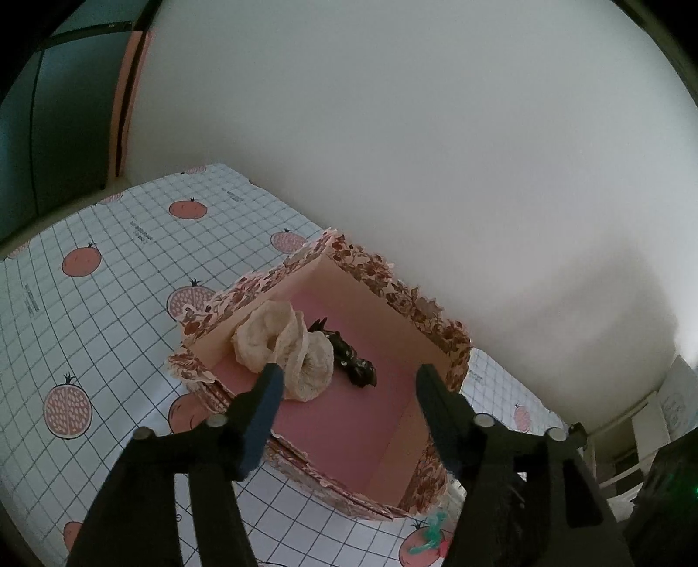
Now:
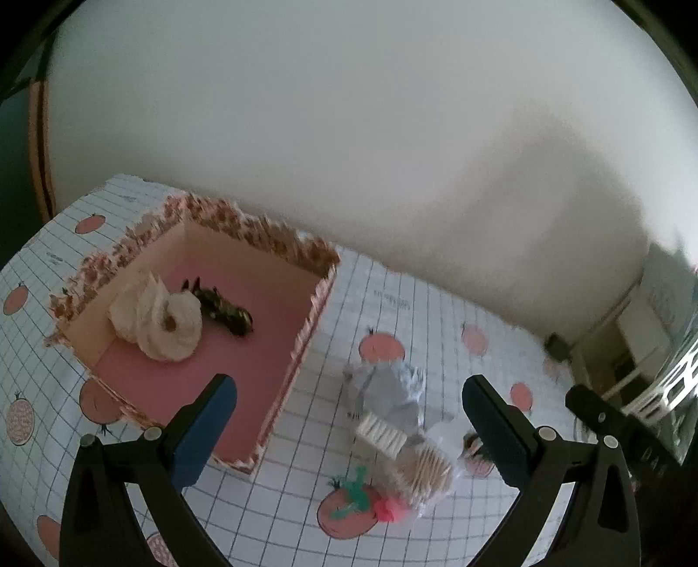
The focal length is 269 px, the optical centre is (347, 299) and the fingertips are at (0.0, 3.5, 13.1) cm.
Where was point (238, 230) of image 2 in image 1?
[383, 288]
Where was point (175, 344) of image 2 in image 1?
[301, 383]
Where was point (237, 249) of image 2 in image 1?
[368, 301]
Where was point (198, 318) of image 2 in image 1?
[331, 364]
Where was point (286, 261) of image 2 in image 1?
[418, 329]
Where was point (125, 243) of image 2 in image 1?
[278, 270]
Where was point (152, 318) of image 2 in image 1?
[294, 356]
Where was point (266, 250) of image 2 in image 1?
[403, 314]
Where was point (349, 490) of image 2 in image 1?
[428, 531]
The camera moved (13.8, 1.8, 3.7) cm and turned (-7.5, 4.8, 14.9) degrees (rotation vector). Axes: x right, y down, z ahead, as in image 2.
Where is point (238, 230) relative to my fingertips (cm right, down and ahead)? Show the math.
Same point in image 1: (383, 288)
Lens distortion: too large to triangulate
Depth ≈ 30.0 cm
Right of the camera ≈ -13.1 cm
Down from the camera ≈ -8.4 cm
From the fingertips = (right, down, depth) − fingertips = (-13.1, -8.4, 30.0) − (0.0, 3.5, 13.1) = (-13.1, -11.9, 16.9) cm
Between the fingers? no
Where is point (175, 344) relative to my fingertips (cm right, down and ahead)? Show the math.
Same point in image 1: (301, 383)
Lens distortion: too large to triangulate
Depth ≈ 24.7 cm
Right of the camera ≈ -18.7 cm
Down from the camera ≈ 4.9 cm
From the fingertips = (right, down, depth) − fingertips = (-18.7, 4.9, 24.7) − (0.0, 3.5, 13.1) = (-18.7, 1.4, 11.6) cm
Between the fingers? no
